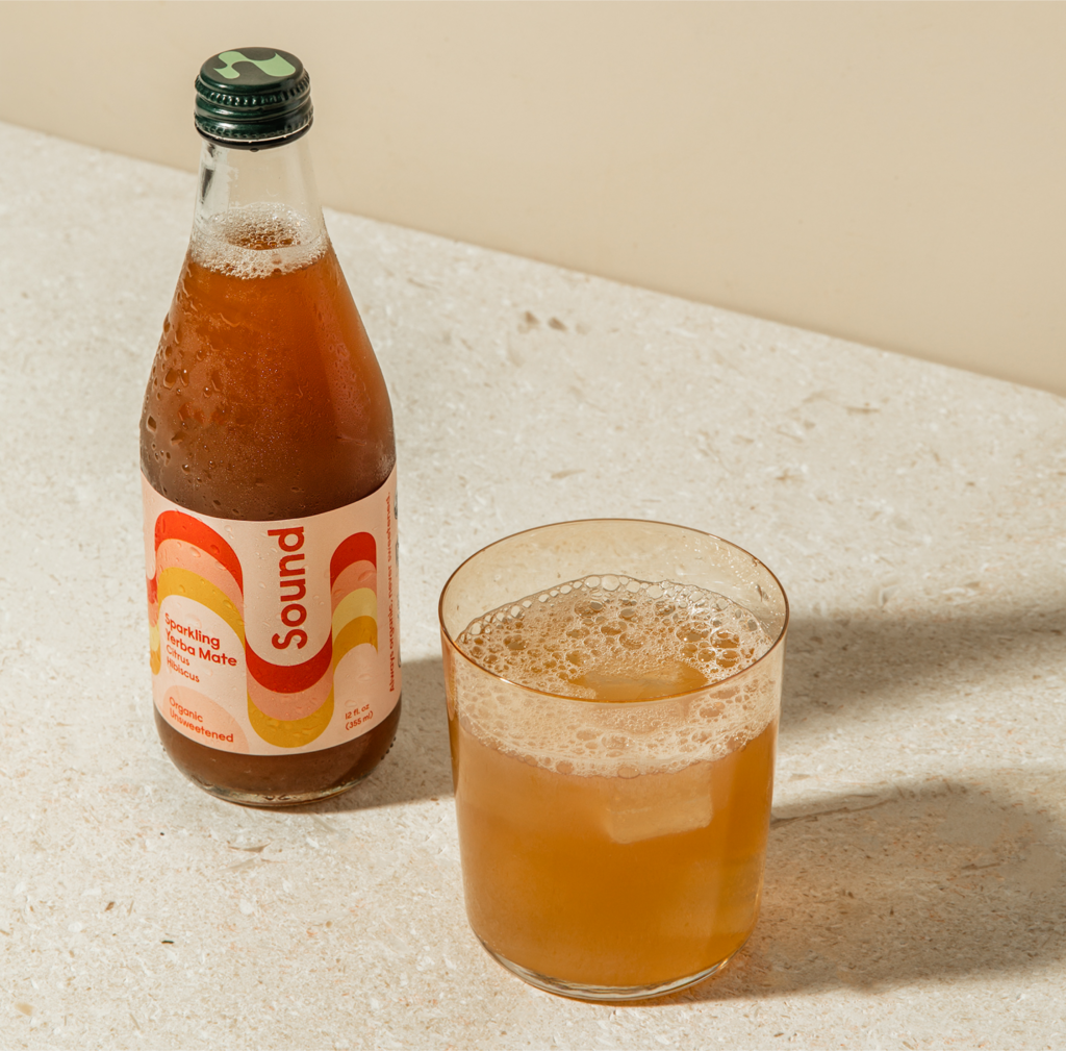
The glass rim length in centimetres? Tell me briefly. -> Roughly 8.2 cm.
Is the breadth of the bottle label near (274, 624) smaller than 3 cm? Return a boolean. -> false
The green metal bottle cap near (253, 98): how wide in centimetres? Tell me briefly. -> Looks like 2.7 cm.
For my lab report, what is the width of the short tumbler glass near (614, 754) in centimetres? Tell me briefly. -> About 7.6 cm across.
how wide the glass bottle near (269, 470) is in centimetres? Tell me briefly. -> I'd estimate 6.3 cm.
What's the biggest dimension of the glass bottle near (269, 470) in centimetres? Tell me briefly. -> I make the glass bottle near (269, 470) about 19.2 cm.
